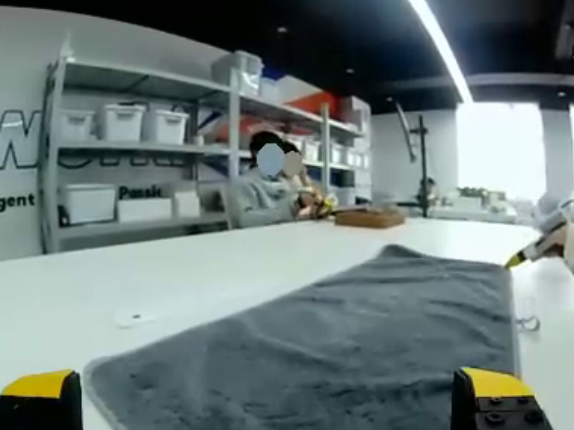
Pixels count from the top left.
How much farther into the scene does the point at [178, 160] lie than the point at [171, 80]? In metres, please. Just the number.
0.73
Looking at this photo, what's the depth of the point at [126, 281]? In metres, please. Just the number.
0.52
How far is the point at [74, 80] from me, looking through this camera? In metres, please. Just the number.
1.87
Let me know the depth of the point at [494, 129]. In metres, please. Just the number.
5.00
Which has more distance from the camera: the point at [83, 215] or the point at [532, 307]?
point at [83, 215]
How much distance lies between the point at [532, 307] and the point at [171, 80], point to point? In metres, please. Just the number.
2.56
